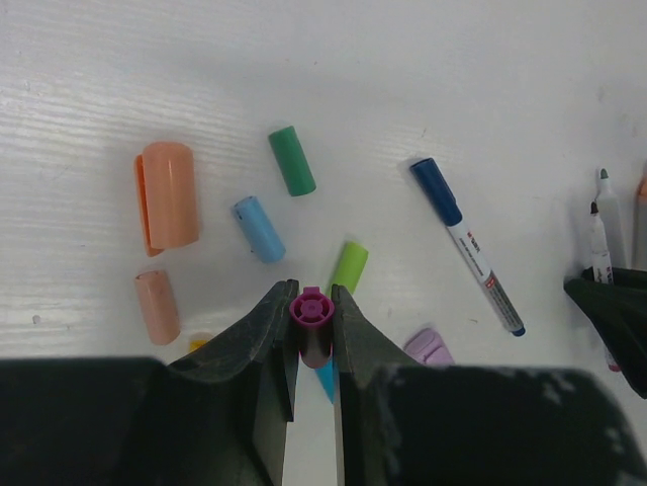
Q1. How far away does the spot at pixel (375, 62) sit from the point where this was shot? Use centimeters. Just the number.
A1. 19.1

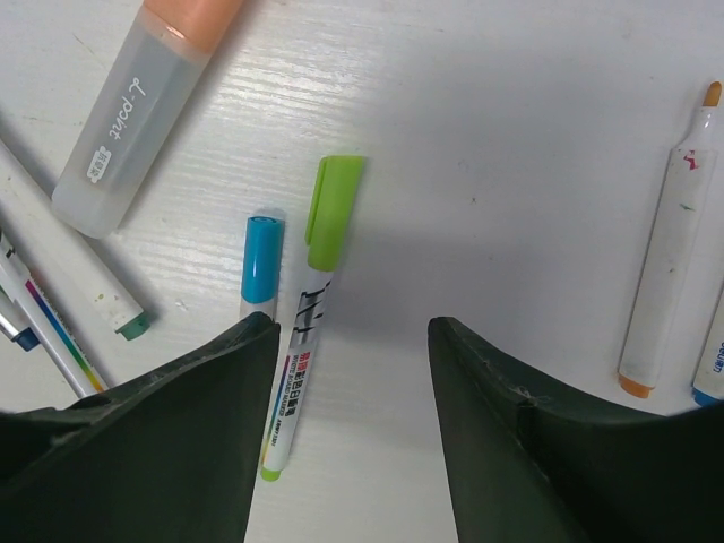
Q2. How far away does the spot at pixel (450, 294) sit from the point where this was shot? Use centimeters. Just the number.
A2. 16.9

